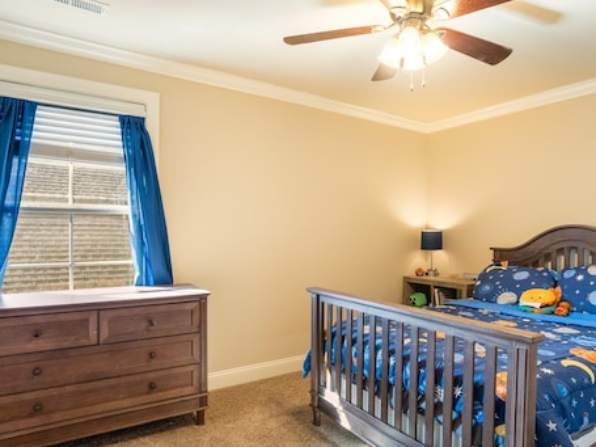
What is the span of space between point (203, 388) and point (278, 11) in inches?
89.1

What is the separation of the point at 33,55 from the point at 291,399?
9.13 ft

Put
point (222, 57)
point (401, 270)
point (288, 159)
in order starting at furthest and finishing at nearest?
1. point (401, 270)
2. point (288, 159)
3. point (222, 57)

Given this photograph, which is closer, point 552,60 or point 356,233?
point 552,60

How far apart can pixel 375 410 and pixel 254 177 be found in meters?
2.04

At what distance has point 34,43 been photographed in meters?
2.78

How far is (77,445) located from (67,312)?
788 millimetres

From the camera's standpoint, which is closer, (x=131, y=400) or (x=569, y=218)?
(x=131, y=400)

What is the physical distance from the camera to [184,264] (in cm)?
319

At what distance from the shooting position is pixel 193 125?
326 cm

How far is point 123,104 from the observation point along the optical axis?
3.01 meters

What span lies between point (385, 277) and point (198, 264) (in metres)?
1.91

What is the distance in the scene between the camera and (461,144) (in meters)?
4.16

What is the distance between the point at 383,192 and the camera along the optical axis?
420cm

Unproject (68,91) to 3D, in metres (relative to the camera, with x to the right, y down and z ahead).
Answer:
(-1.43, -0.83, 2.86)

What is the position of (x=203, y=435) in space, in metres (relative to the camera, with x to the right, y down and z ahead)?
(-0.55, 1.27, 2.54)

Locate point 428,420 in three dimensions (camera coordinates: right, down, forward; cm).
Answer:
(59, 88, 181)

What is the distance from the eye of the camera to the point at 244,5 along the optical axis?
231cm

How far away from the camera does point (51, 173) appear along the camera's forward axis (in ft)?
9.45

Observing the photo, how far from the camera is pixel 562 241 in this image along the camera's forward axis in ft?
10.5

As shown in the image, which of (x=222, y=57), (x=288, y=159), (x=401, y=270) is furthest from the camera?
(x=401, y=270)

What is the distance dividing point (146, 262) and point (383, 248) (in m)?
2.24

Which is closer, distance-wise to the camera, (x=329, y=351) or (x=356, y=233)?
(x=329, y=351)
